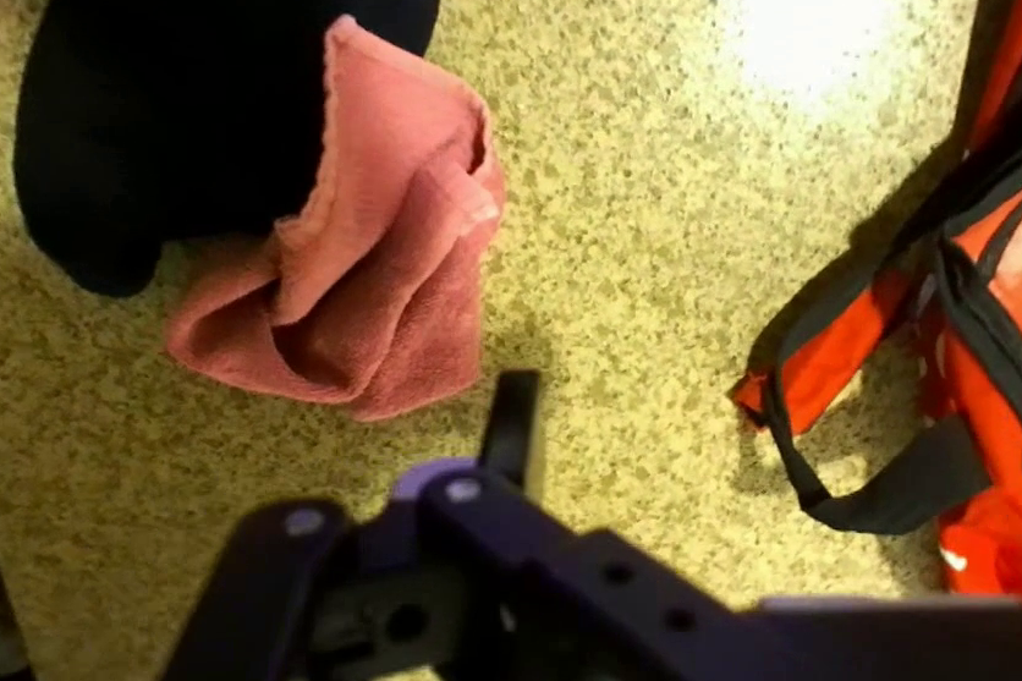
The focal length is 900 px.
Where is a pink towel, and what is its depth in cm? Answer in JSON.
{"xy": [327, 317], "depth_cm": 41.3}
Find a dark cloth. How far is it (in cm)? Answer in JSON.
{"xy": [169, 127], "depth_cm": 36.7}
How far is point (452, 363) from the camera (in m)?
0.451
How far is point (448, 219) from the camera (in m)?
0.407
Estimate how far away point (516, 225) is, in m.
0.458
